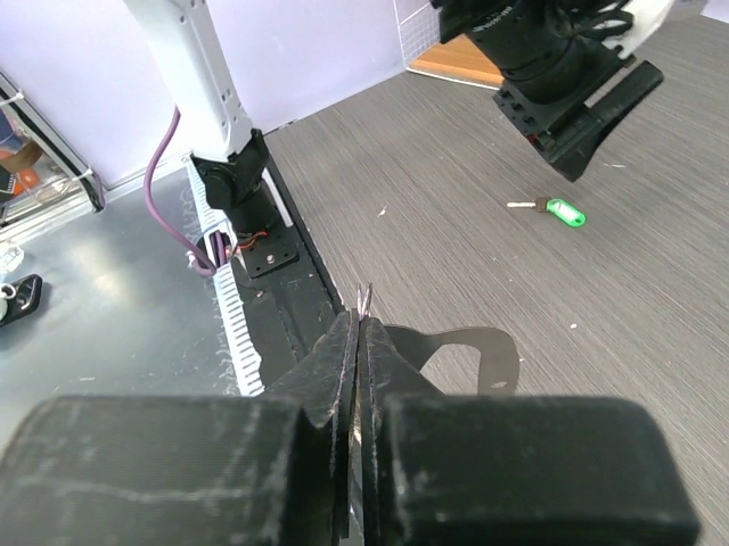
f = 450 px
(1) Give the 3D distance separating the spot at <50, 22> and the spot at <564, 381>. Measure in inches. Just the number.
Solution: 32.0
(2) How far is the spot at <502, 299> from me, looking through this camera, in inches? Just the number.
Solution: 18.3
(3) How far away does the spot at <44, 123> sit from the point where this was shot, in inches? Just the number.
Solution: 27.8
